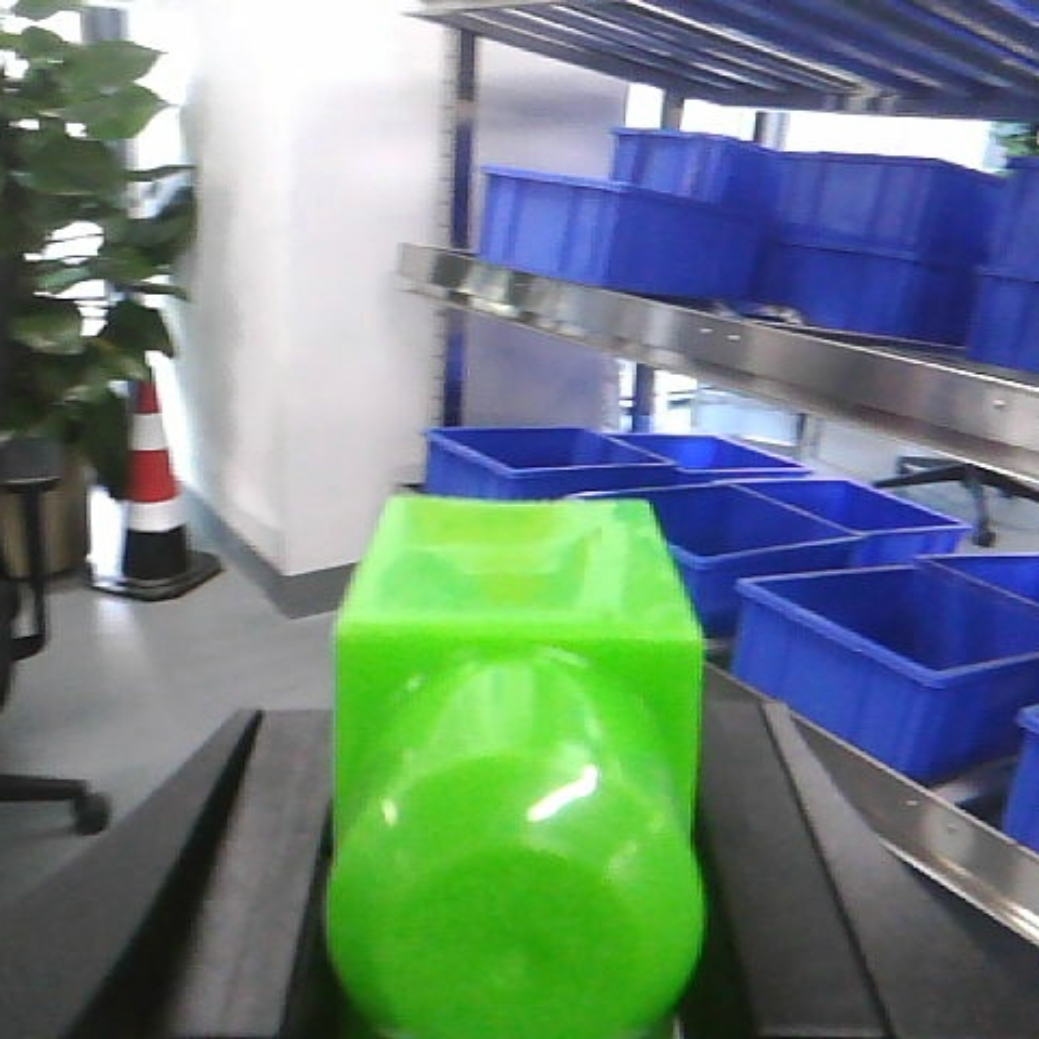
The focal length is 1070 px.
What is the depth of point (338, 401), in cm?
233.0
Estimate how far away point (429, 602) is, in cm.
9.0
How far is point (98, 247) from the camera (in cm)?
247.4
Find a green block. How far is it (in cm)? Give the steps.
Pixel: (516, 717)
Edges: (334, 766), (700, 766)
Span in pixels = 700 − 334 = 366 px
Physical span ≈ 3.0 cm
Distance from the camera = focal length × physical span ÷ span in pixels = 1070 × 3.0 ÷ 366 = 8.8 cm
